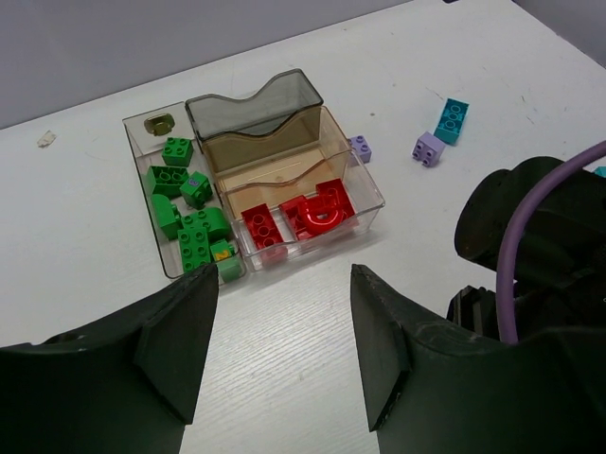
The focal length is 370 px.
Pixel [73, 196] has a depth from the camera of 480 mm.
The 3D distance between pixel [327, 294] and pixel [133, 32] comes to 449 mm.
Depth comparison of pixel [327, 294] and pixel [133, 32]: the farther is pixel [133, 32].
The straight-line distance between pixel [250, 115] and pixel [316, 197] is 187 mm.
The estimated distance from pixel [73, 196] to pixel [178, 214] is 156 mm.
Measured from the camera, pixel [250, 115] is 528 mm away.
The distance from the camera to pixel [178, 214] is 444 mm.
